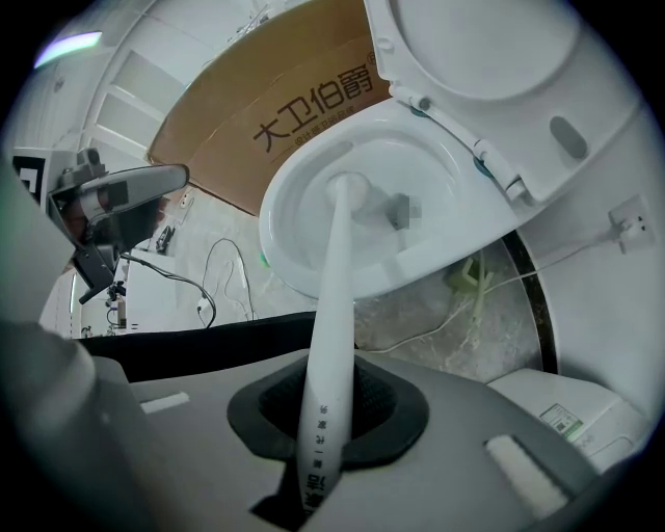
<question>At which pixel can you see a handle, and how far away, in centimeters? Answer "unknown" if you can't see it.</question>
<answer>(x=331, y=343), 8 centimetres</answer>
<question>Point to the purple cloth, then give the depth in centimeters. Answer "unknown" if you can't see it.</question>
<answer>unknown</answer>
